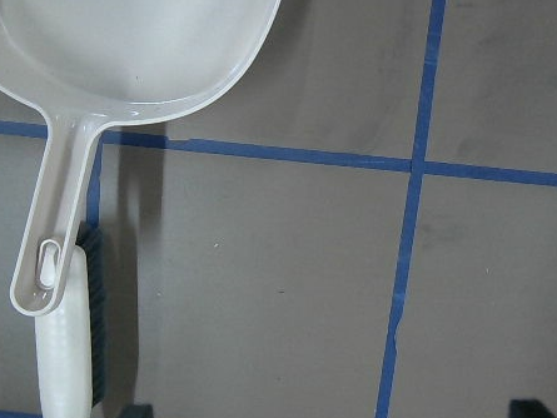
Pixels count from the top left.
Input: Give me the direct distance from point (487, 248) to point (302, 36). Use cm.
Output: 21.5
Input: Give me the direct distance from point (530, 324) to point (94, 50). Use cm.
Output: 39.7
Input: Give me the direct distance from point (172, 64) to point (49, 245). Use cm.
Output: 15.6
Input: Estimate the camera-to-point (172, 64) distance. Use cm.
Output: 42.8
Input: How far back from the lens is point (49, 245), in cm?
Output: 37.9
